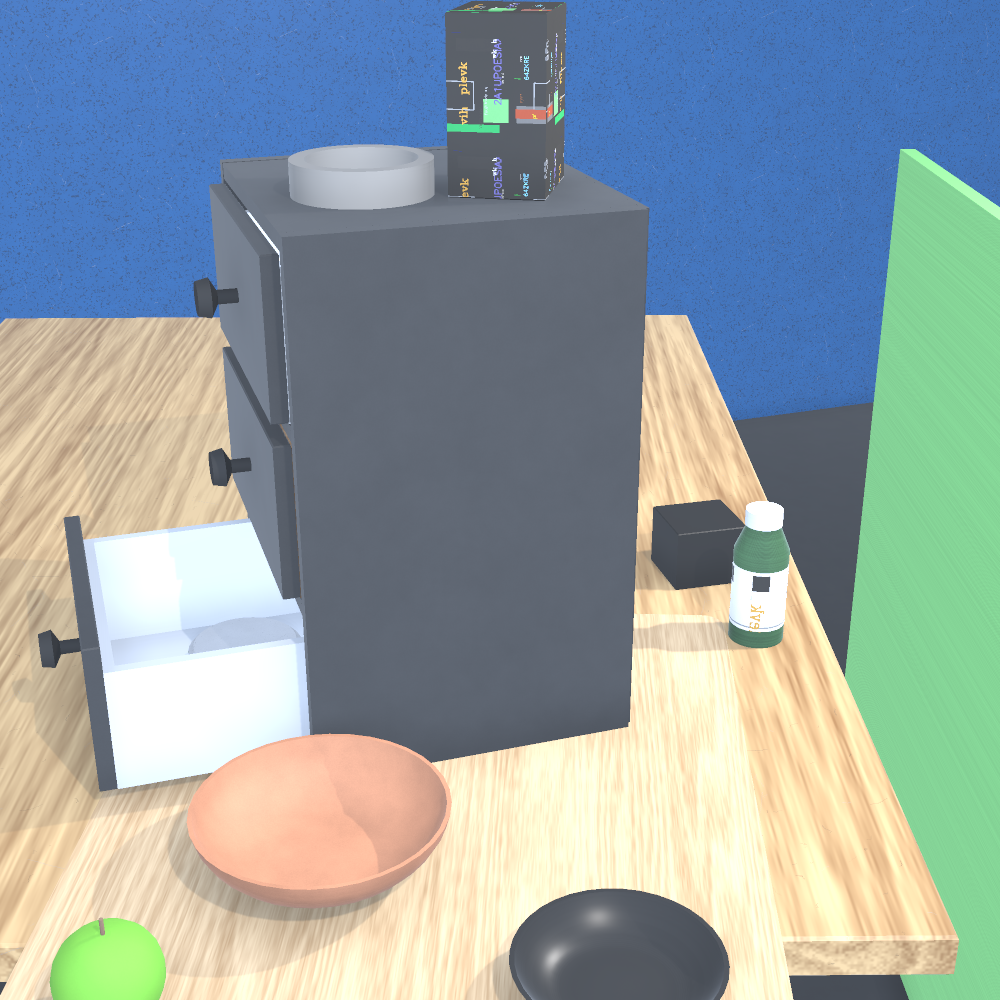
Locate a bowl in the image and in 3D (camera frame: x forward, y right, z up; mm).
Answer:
(319, 819), at (984, -120, -213)

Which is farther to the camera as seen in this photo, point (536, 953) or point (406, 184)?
point (406, 184)

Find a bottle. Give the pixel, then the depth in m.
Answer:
(759,578), 1.177 m

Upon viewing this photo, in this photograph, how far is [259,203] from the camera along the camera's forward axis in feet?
3.152

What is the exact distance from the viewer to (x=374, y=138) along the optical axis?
3.372 m

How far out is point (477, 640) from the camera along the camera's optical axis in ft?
3.361

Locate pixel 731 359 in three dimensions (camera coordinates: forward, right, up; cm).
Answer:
(391.5, 61.4, 37.3)

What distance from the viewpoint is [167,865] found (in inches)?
37.25

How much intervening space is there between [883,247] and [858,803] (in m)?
3.161

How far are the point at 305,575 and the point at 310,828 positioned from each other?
0.551 ft

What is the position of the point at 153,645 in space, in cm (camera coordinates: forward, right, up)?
(118.0, -27.7, -11.6)

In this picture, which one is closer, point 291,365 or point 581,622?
point 291,365

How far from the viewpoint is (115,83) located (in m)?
3.142

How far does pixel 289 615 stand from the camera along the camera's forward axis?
122.5 cm

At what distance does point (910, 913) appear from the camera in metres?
0.902

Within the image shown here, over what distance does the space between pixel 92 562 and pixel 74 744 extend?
0.138 meters

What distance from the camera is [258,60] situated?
3.222 meters

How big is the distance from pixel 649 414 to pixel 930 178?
0.504 meters

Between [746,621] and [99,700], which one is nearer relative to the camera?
[99,700]
